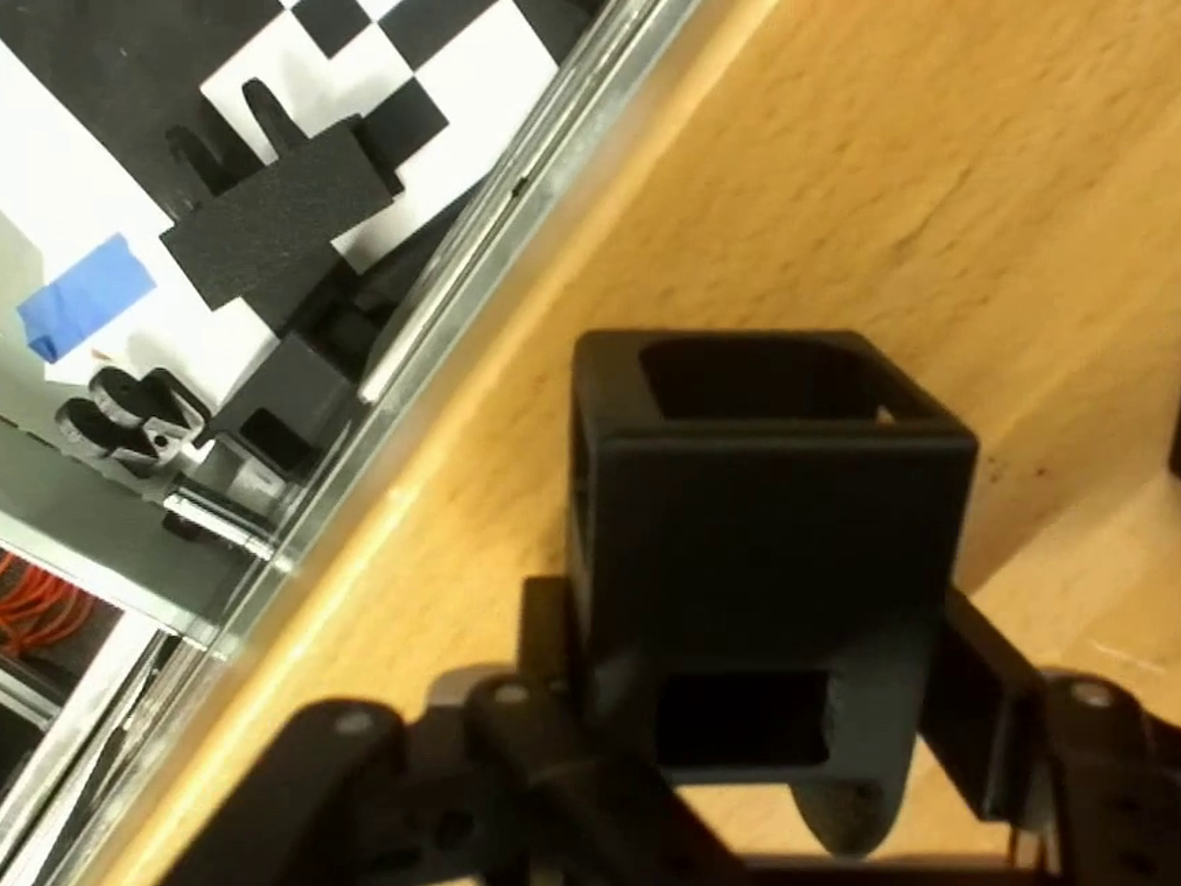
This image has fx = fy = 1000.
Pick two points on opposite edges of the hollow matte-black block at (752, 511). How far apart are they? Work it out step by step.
Actual size ≈ 6.4 cm
Endpoints: (693, 782), (792, 332)
Size in pixels = √((792 - 693)² + (782 - 332)²) = 461 px
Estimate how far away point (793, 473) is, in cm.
11.5
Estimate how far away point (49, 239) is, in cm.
37.5
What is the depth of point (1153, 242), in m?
0.151
